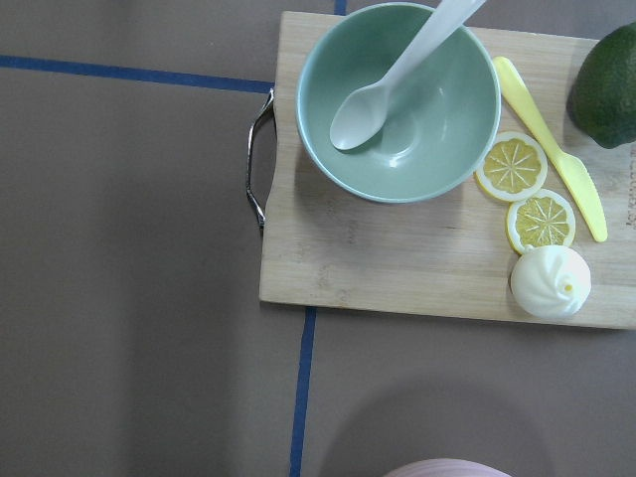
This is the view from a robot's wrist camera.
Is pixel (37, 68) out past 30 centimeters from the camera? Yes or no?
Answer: yes
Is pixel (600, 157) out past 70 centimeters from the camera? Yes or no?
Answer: no
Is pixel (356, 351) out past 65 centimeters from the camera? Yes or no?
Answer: no
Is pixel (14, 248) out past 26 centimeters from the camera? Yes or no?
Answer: yes
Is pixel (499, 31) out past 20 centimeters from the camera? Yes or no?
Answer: yes
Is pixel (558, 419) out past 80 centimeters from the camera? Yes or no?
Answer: no
